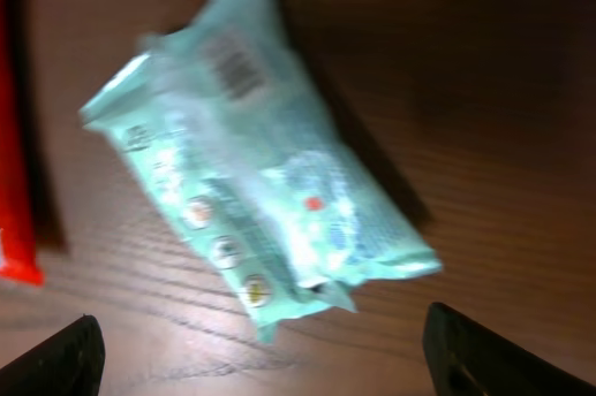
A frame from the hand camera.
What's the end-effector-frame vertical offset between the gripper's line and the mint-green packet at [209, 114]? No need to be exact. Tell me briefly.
I'd say 5 centimetres up.

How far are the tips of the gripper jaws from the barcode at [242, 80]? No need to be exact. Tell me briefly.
Something like 8 centimetres.

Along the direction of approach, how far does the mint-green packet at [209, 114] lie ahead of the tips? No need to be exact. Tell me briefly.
The mint-green packet at [209, 114]: 6 centimetres.

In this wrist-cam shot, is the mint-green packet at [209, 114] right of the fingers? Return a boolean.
False

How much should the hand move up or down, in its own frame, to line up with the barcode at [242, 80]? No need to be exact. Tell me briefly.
Move the gripper 6 centimetres up.

